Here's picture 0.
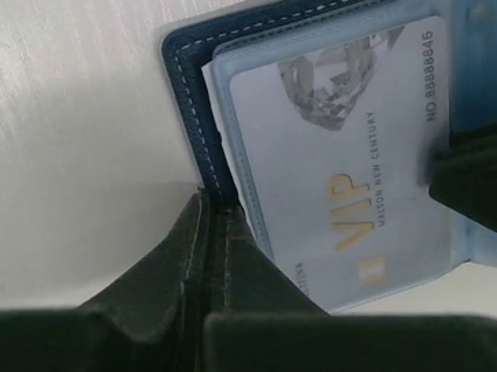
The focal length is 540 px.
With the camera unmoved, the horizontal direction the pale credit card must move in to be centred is left.
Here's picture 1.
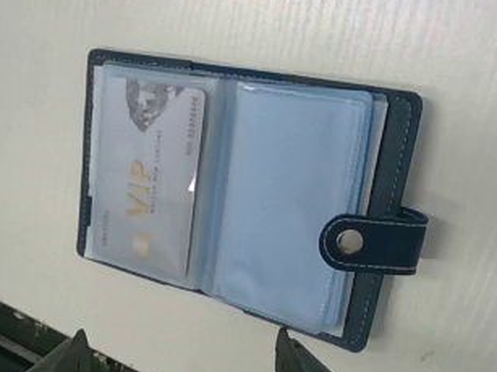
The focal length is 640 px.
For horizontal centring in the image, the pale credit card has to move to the right.
